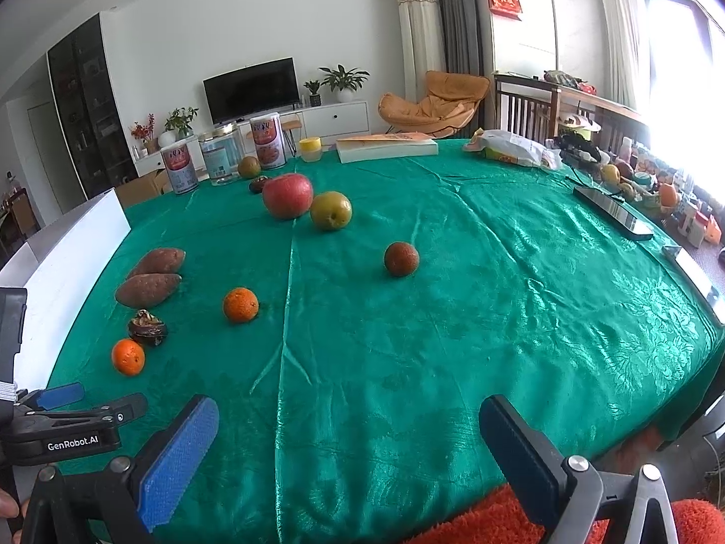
Suppose a cable pulls the green fruit at column 330, row 211 and the book toward the lens at the same speed. Does the green fruit at column 330, row 211 arrive first? Yes.
Suppose a person claims the red apple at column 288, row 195 is closer to the lens than the book. Is that person wrong or right? Right.
